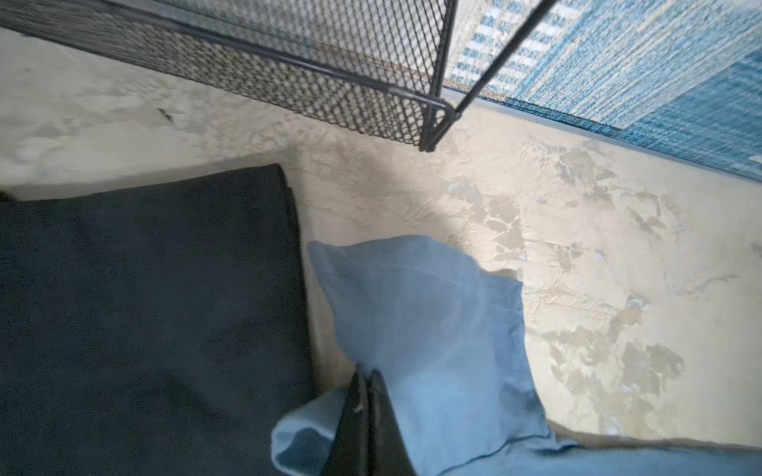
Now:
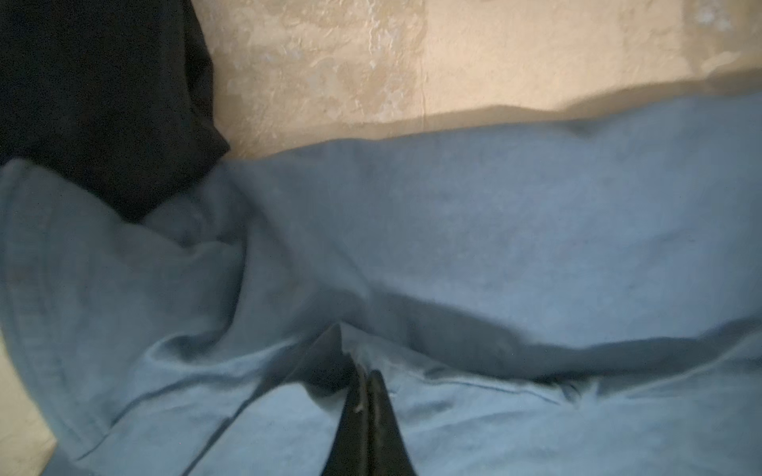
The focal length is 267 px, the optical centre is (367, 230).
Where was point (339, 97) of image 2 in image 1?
hidden
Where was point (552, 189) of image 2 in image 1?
out of view
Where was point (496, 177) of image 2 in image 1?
out of view
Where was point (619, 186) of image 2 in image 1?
out of view
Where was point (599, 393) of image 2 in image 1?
out of view
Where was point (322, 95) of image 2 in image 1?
hidden
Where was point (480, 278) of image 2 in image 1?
out of view
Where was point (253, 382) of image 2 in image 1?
out of view
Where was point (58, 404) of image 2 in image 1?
out of view
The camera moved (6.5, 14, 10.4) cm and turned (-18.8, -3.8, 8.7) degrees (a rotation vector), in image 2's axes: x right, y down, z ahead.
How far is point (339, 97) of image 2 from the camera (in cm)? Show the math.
In image 1: hidden, so can't triangulate
Depth ≈ 12.6 cm
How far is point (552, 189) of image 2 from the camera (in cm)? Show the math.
In image 1: out of view, so can't triangulate
Depth ≈ 12.5 cm
